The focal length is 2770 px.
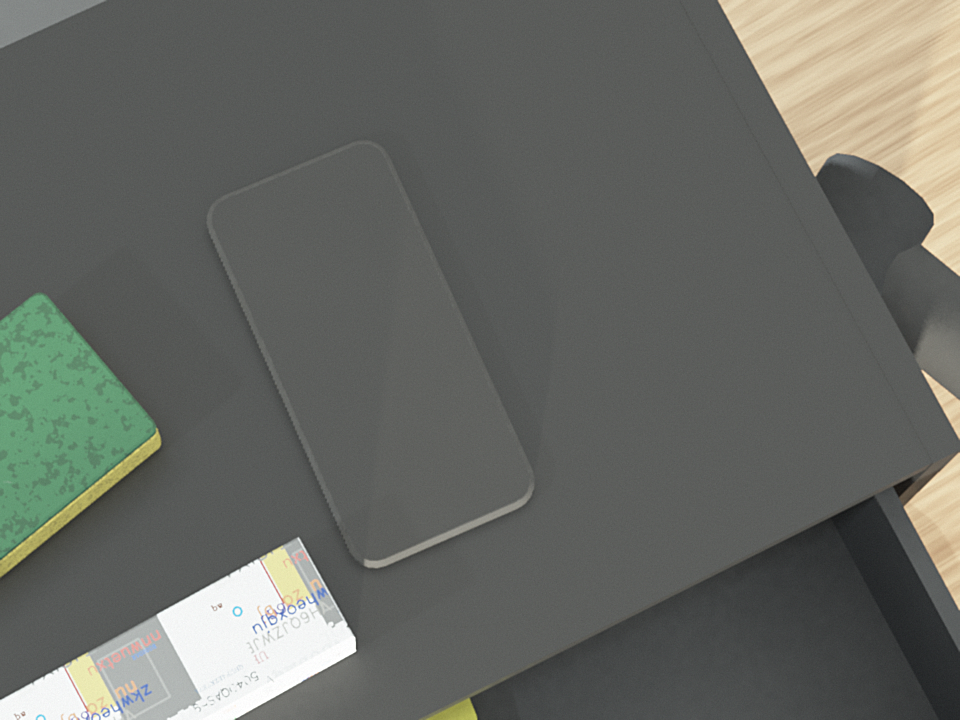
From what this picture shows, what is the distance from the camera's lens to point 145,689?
100.0 centimetres

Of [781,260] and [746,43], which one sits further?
[746,43]

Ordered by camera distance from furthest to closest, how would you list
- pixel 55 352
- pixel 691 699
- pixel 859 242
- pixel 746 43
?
1. pixel 746 43
2. pixel 859 242
3. pixel 691 699
4. pixel 55 352

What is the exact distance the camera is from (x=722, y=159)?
1.095 metres

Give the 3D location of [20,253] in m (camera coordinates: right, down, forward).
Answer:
(-0.178, -0.041, 1.076)

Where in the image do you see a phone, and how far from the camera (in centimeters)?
(370, 353), 106.3 centimeters

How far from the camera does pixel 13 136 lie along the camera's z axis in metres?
1.087

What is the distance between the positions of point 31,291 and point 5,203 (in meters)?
0.037

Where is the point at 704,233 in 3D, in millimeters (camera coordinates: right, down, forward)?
(88, -50, 1088)

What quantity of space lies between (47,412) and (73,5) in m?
1.451

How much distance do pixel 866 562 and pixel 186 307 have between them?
0.311 metres

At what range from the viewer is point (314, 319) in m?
1.066

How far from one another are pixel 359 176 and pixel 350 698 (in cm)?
20.2

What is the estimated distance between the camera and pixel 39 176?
108.3 cm

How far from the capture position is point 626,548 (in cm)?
105.8

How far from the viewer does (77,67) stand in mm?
1094

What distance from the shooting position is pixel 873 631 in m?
1.181

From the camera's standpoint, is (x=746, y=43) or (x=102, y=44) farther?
(x=746, y=43)
